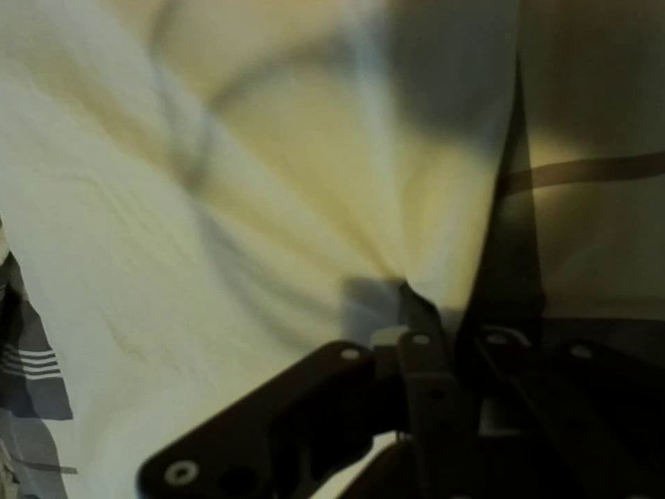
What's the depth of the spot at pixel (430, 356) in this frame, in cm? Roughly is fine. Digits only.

12

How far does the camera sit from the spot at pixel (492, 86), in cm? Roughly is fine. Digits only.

17

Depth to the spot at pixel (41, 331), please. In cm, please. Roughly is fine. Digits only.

58

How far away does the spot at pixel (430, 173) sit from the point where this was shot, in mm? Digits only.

170

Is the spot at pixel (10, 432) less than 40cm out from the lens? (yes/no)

no

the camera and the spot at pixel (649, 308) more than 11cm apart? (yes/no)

yes

